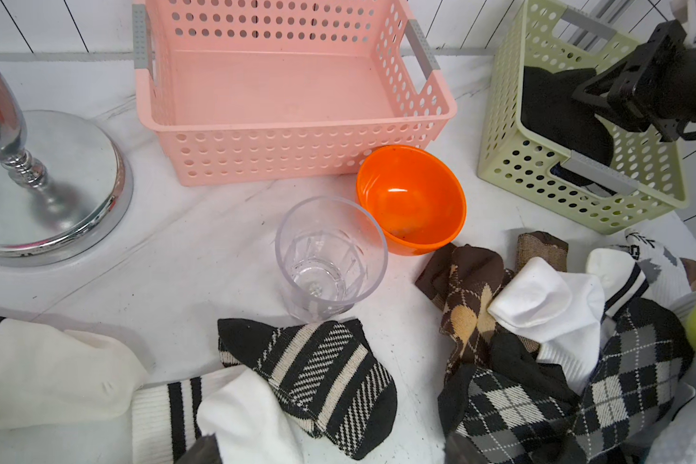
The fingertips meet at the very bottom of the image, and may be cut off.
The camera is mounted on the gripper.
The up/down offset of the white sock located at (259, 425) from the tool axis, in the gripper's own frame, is 0.109 metres down.
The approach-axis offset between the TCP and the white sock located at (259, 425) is 0.093 metres.
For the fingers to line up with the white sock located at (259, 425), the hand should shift 0.043 metres to the left.
